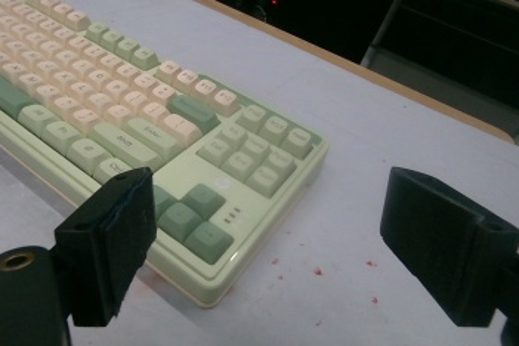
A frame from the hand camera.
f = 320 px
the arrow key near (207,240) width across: 1.7 centimetres.
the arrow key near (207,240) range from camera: 16.3 centimetres.
